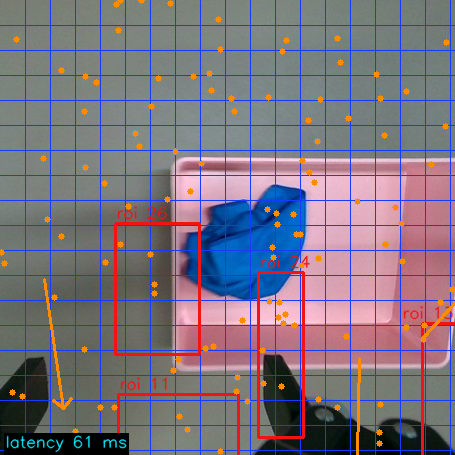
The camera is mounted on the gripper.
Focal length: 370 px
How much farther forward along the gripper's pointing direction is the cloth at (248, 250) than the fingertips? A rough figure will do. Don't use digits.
twelve inches
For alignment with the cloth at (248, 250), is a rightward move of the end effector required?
yes
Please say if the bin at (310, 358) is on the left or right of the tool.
right
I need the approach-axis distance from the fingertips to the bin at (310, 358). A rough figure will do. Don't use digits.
ten inches
